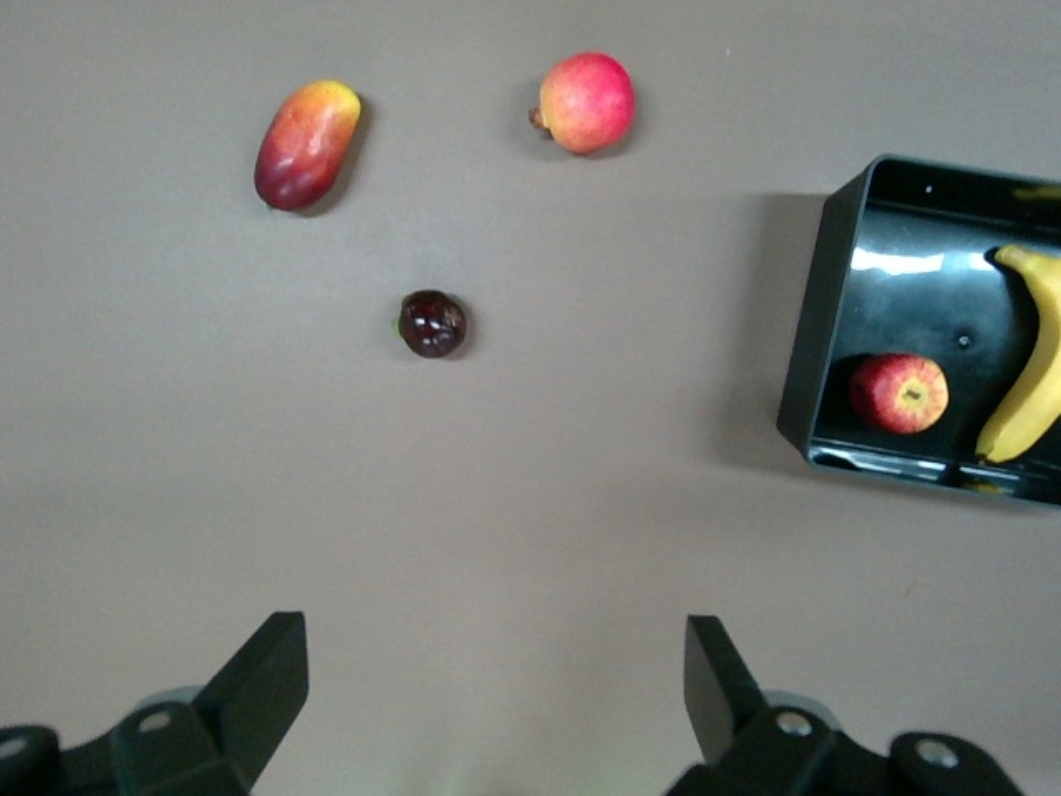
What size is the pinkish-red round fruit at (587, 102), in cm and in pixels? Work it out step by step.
True size ≈ 7.5 cm
Endpoints: (558, 141), (618, 61)
Apparent size = √((618 − 558)² + (141 − 61)²) = 100 px
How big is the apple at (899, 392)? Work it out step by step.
True size ≈ 6.8 cm
Endpoints: (899, 352), (899, 433)
Apparent size = 433 − 352 = 81 px
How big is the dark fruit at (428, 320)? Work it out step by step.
True size ≈ 6.2 cm
Endpoints: (405, 297), (456, 347)
Apparent size = √((456 − 405)² + (347 − 297)²) = 71 px
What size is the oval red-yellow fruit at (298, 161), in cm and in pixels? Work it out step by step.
True size ≈ 11.6 cm
Endpoints: (280, 208), (330, 80)
Apparent size = √((330 − 280)² + (208 − 80)²) = 137 px
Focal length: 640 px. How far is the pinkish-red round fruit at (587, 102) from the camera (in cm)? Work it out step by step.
Depth = focal length × true size ÷ apparent size = 640 × 7.5 ÷ 100 = 48.0 cm
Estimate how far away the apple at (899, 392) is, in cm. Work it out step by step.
Depth = focal length × true size ÷ apparent size = 640 × 6.8 ÷ 81 = 53.7 cm
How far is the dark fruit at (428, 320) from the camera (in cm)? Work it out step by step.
Depth = focal length × true size ÷ apparent size = 640 × 6.2 ÷ 71 = 55.9 cm
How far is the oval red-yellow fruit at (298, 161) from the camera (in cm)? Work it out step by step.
Depth = focal length × true size ÷ apparent size = 640 × 11.6 ÷ 137 = 54.2 cm
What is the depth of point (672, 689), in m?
0.646
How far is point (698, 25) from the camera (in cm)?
55.7
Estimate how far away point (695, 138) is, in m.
0.570
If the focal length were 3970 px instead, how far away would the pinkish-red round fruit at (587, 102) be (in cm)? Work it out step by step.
Depth = focal length × true size ÷ apparent size = 3970 × 7.5 ÷ 100 = 297.8 cm
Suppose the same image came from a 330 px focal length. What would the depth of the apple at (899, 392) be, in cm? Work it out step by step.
Depth = focal length × true size ÷ apparent size = 330 × 6.8 ÷ 81 = 27.7 cm
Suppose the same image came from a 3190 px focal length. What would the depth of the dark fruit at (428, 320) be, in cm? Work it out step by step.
Depth = focal length × true size ÷ apparent size = 3190 × 6.2 ÷ 71 = 278.6 cm
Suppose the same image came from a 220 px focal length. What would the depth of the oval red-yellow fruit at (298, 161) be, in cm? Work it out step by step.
Depth = focal length × true size ÷ apparent size = 220 × 11.6 ÷ 137 = 18.6 cm
